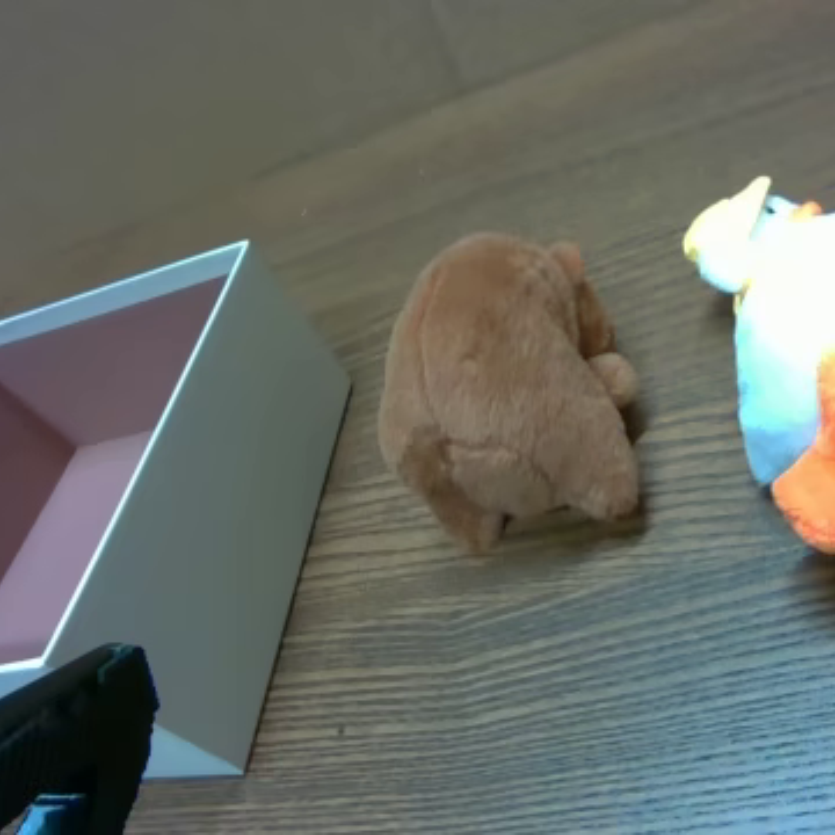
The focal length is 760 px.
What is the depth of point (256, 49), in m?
0.559
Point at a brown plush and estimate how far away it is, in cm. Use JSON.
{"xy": [509, 390], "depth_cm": 23.3}
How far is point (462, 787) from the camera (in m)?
0.229
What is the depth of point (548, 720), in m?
0.233
